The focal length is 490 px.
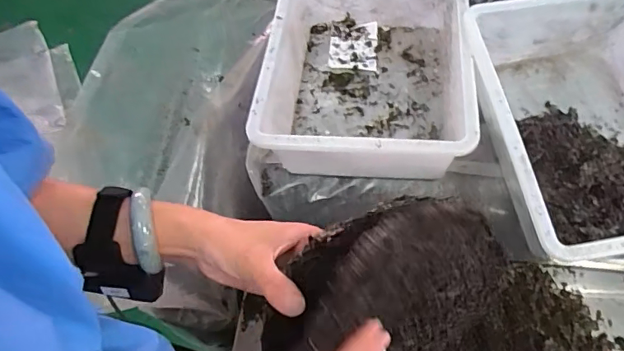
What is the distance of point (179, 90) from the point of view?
3.251 ft

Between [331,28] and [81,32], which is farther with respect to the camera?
[81,32]

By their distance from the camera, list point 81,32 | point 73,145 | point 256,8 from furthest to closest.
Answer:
point 81,32, point 256,8, point 73,145

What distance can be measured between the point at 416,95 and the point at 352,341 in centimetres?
49.7

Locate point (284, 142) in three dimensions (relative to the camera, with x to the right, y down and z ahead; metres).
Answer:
(-0.032, -0.039, 0.595)

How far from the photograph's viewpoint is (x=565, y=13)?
2.187 ft

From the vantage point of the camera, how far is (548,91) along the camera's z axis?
0.712m

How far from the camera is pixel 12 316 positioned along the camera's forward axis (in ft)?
0.894

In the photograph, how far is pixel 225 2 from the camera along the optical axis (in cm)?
102.6

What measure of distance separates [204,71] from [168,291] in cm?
46.6

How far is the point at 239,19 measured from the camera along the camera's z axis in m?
1.055

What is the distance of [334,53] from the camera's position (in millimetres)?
817

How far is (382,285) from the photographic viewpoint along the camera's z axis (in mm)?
329

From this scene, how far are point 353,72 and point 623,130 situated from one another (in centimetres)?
41.6

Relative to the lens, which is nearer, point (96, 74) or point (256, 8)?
point (96, 74)

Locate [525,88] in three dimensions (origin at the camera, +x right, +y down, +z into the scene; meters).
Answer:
(0.326, -0.133, 0.718)

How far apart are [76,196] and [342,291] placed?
9.74 inches

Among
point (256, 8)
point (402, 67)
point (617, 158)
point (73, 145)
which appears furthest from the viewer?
point (256, 8)

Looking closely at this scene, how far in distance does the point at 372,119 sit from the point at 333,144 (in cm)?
17.2

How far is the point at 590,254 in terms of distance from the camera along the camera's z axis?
0.506 m

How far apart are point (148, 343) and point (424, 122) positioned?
0.466 metres

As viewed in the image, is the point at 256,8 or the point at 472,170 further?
the point at 256,8

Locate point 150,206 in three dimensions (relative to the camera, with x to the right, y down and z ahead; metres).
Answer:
(-0.134, 0.026, 0.421)
